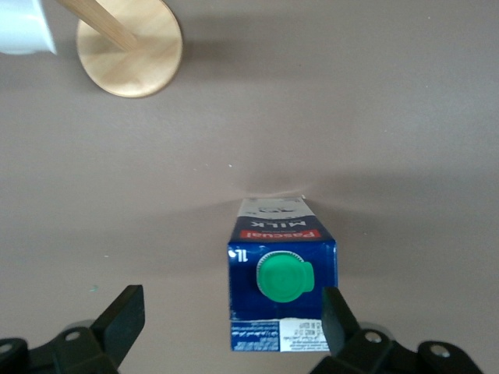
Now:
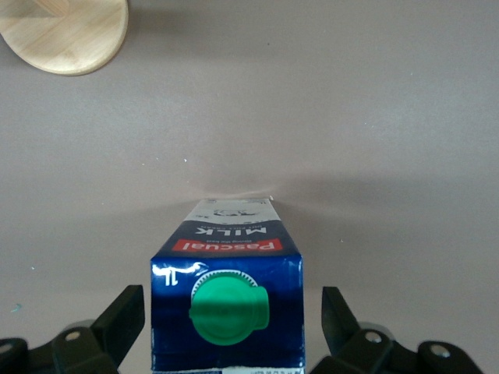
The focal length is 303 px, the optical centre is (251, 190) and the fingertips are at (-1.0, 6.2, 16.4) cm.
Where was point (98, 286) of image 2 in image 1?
[159, 271]
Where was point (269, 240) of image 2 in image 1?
[309, 230]
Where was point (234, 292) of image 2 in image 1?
[288, 265]
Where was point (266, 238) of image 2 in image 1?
[306, 228]
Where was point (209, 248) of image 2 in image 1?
[266, 236]
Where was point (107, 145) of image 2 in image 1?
[166, 154]
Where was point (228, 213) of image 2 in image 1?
[271, 210]
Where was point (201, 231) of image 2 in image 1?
[255, 224]
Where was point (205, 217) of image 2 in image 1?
[253, 214]
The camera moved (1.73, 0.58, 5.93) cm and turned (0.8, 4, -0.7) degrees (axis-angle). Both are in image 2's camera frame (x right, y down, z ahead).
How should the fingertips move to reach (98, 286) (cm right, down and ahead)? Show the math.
Match in image 1: (159, 271)
Lens distortion: small
Without the rotation = (159, 271) rotated by (-0.8, -4, 0.7) degrees = (134, 276)
Parallax in x = 134 - 98 = 36 px
Pixels from centre = 134 - 251 = -117 px
Depth = (focal length · move right - pixels from centre · move ahead) / parallax = (303 · 1.73 - (-117) · 5.93) / 36 = (524.19 - (-693.81)) / 36 = 1218 / 36 = 33.8 cm
Right of the camera ≈ -17.2 cm
Down from the camera ≈ 10.9 cm
Offset = (right, down, depth) - fingertips = (-17.2, 10.9, 33.8) - (-1.0, 6.2, 16.4) = (-16.2, 4.7, 17.4) cm
Would closing now pinch that exact spot? no
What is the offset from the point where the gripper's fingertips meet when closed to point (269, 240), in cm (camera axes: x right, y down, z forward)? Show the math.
Match in image 1: (309, 230)
Lens distortion: small
Without the rotation = (309, 230) rotated by (-0.8, -4, 0.7) degrees = (287, 234)
Parallax in x = 287 - 269 = 18 px
Pixels from centre = 287 - 251 = 36 px
Depth = (focal length · move right - pixels from centre · move ahead) / parallax = (303 · 1.73 - 36 · 5.93) / 18 = (524.19 - 213.48) / 18 = 310.71 / 18 = 17.3 cm
Right of the camera = (x - centre x) · depth / focal length = (269 - 251) · 17.3 / 303 = 1.0 cm
Down from the camera = (y - centre y) · depth / focal length = (240 - 190) · 17.3 / 303 = 2.9 cm
Offset = (right, down, depth) - fingertips = (1.0, 2.9, 17.3) - (-1.0, 6.2, 16.4) = (2.0, -3.3, 0.9) cm
Would closing now pinch that exact spot? no
